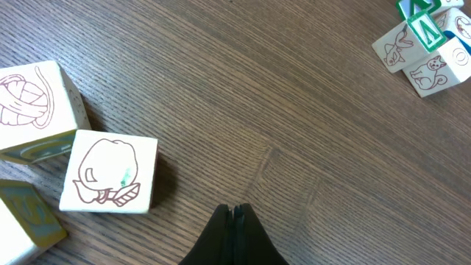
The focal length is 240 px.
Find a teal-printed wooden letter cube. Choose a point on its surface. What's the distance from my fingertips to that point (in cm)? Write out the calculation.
Where the fingertips would meet: pixel (233, 217), depth ≈ 9.5 cm
Teal-printed wooden letter cube: pixel (416, 37), depth ≈ 16.6 cm
Forward = object depth - fingertip depth = 16.6 - 9.5 = 7.1 cm
Right of the fingertips ≈ 12.8 cm
Down from the fingertips ≈ -10.1 cm
Straight-line distance = sqrt(forward^2 + right^2 + down^2) = sqrt(7.1^2 + 12.8^2 + (-10.1)^2) = 17.8 cm
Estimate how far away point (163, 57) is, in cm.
13.8
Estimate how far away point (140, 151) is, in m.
0.094
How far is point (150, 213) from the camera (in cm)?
11.6
